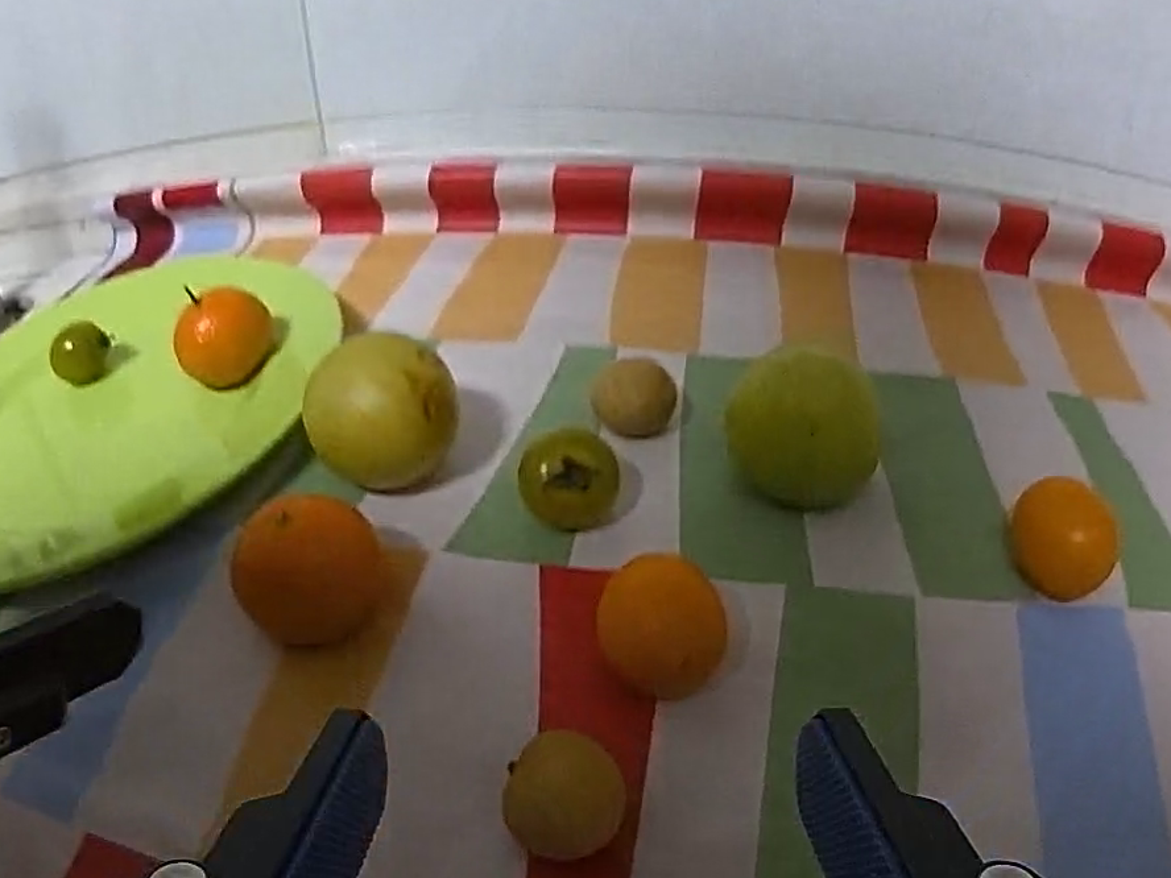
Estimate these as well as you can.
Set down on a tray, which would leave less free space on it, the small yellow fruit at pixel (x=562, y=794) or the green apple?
the green apple
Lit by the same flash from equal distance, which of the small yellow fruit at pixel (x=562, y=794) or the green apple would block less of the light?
the small yellow fruit
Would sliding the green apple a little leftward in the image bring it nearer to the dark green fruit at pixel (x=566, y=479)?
yes
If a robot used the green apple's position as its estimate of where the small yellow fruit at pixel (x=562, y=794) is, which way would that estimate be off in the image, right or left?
right
